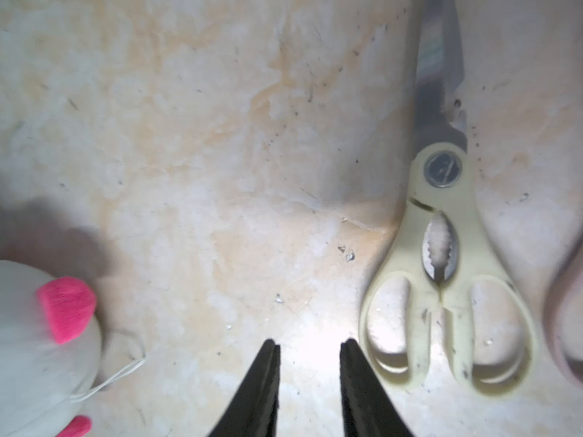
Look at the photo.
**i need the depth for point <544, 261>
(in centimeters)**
Roughly 11.4 centimeters from the viewpoint.

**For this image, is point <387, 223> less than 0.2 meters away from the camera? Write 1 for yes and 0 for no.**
1

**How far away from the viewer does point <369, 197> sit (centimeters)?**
Depth: 13.3 centimeters.

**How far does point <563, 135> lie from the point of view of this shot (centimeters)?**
Roughly 10.5 centimeters from the viewpoint.

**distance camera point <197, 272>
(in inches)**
That's 6.9 inches.

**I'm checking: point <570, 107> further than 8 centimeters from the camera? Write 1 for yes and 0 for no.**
1

